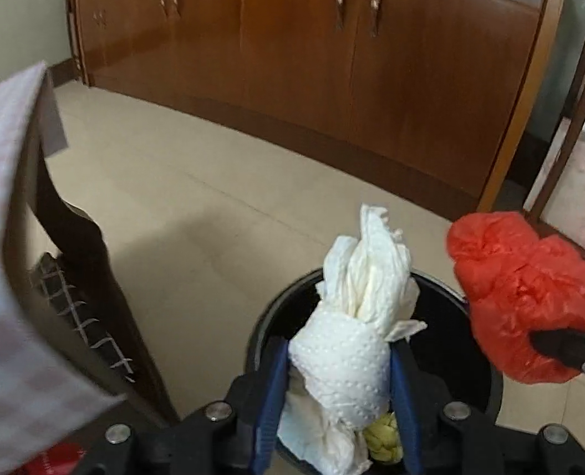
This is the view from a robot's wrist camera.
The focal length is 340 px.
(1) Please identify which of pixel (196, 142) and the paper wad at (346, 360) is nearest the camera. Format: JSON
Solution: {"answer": "paper wad at (346, 360)"}
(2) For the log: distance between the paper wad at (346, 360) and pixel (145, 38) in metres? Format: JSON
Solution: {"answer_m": 1.544}
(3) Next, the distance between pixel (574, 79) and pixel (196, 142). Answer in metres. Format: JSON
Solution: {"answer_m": 1.171}
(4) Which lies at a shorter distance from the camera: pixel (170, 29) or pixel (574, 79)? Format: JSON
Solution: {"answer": "pixel (574, 79)"}
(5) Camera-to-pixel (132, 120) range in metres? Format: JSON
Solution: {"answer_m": 1.282}
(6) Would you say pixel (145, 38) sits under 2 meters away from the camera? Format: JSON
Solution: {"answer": true}
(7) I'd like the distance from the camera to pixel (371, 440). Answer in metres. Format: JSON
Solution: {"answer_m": 0.383}
